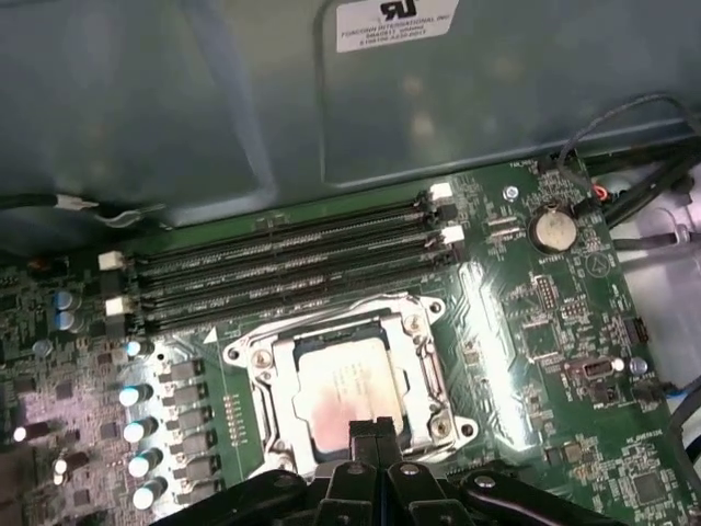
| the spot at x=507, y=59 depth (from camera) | 13 cm |
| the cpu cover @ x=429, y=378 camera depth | 19 cm |
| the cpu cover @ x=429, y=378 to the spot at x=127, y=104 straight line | 15 cm |
